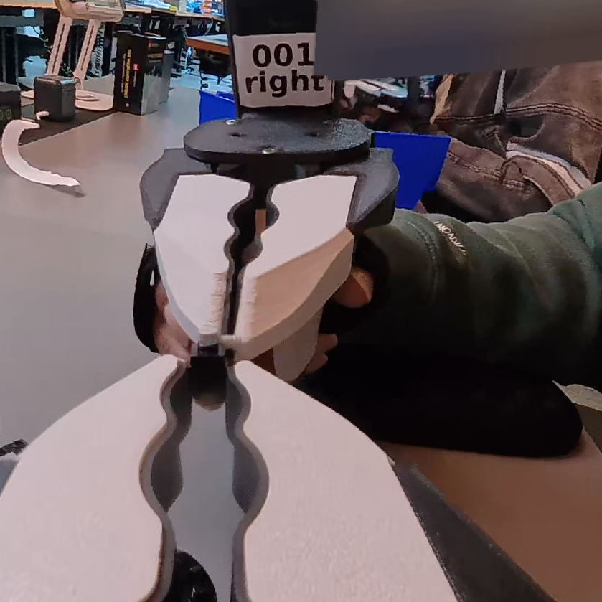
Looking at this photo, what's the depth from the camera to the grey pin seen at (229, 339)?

14.2cm.

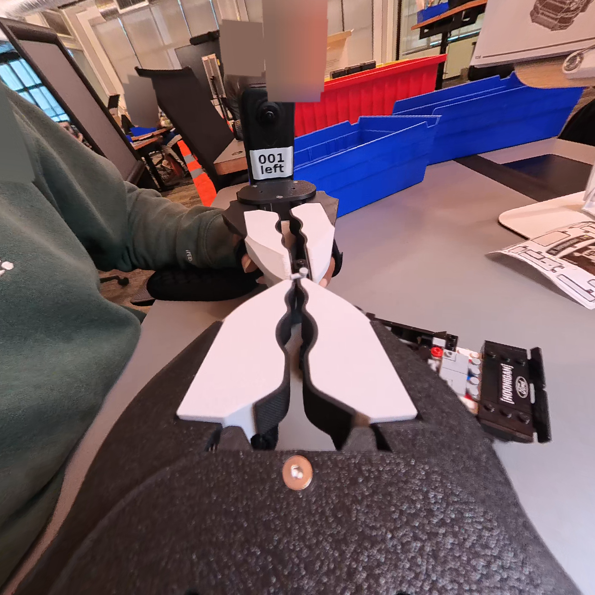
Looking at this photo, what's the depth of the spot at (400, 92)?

67.0cm.

